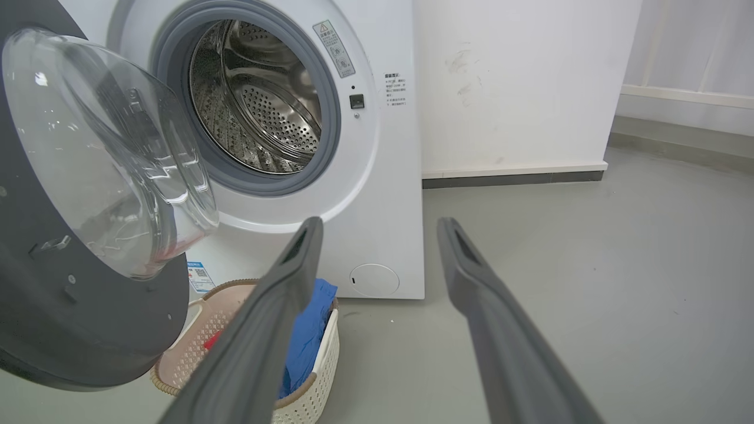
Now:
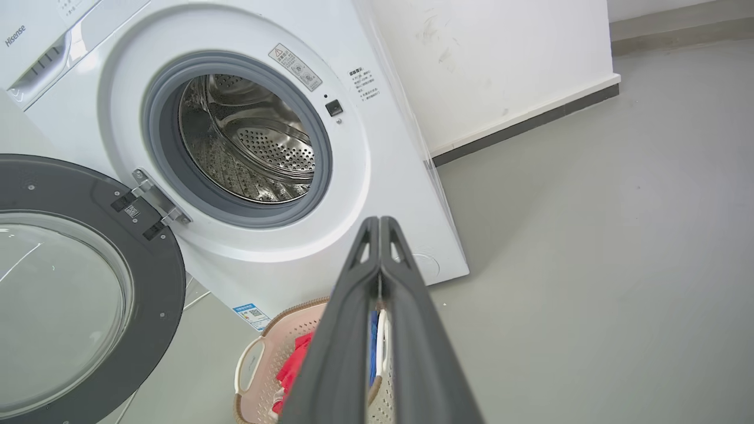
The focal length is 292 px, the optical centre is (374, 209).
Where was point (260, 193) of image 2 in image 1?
[245, 155]
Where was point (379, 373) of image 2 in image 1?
[315, 370]
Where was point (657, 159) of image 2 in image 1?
[616, 248]
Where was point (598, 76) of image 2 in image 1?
[589, 158]
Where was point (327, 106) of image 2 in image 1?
[351, 97]
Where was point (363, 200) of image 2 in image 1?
[352, 198]
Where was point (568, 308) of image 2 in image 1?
hidden
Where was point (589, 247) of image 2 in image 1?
[538, 308]
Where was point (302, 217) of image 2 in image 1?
[284, 194]
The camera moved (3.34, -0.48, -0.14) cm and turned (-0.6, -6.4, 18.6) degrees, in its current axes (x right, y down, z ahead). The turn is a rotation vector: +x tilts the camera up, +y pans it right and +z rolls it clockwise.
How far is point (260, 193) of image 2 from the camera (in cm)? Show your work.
Match in image 1: (245, 155)
Lens distortion: small
With the camera's turn undone = (245, 155) rotated by (0.6, 6.4, -18.6) degrees = (271, 191)
Parallax in x = 271 - 260 = 11 px
Pixels from centre = 271 - 374 = -103 px
Depth = (focal length * move right - pixels from centre * move ahead) / parallax = (292 * 3.34 - (-103) * (-0.14)) / 11 = (975.28 - 14.42) / 11 = 960.86 / 11 = 87.4 cm
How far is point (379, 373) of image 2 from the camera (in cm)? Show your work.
Match in image 1: (315, 370)
Lens distortion: small
With the camera's turn undone = (315, 370) rotated by (0.6, 6.4, -18.6) degrees = (401, 370)
Parallax in x = 401 - 379 = 22 px
Pixels from centre = 401 - 374 = 27 px
Depth = (focal length * move right - pixels from centre * move ahead) / parallax = (292 * 3.34 - 27 * (-0.14)) / 22 = (975.28 - (-3.78)) / 22 = 979.06 / 22 = 44.5 cm
